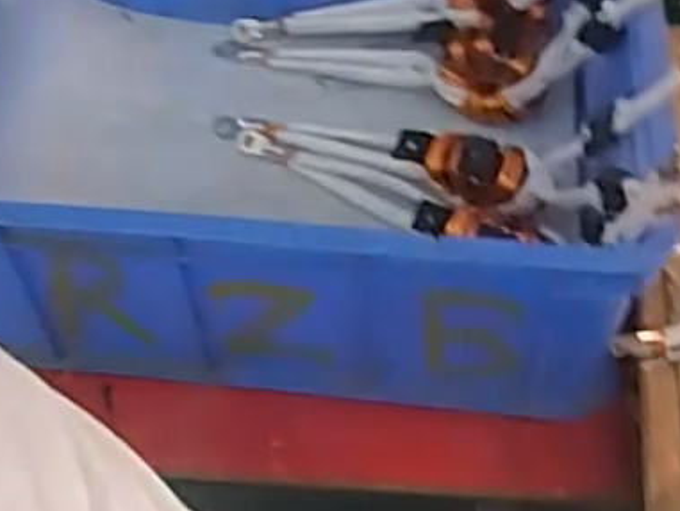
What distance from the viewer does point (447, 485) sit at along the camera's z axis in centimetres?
74.2

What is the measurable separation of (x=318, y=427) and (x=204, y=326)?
11.6 cm

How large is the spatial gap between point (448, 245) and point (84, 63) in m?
0.522

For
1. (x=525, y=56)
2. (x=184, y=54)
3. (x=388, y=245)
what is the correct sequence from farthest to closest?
(x=184, y=54) > (x=525, y=56) > (x=388, y=245)

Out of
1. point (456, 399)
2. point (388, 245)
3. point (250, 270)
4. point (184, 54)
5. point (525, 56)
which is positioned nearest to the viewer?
point (388, 245)

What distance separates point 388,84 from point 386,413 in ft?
1.084

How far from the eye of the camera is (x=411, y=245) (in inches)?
23.85

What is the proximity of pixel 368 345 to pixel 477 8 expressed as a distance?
33.9 centimetres

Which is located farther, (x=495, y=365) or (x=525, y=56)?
(x=525, y=56)

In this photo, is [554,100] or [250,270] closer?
[250,270]

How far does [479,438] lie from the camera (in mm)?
745

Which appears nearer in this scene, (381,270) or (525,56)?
(381,270)

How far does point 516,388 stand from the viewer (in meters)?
0.743

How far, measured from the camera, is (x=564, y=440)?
73.9 centimetres

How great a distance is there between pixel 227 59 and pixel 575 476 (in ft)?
1.715

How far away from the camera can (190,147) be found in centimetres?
93.0

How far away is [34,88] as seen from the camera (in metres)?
0.949

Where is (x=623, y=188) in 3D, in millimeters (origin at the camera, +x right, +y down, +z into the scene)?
(179, -43, 649)

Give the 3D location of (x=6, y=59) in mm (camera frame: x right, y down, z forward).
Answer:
(-328, -192, 965)

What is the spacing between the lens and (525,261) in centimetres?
60.0

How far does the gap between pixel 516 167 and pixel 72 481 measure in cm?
59.4

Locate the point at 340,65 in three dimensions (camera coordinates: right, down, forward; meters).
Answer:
(0.000, -0.183, 0.965)

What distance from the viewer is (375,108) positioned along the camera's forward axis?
0.952m
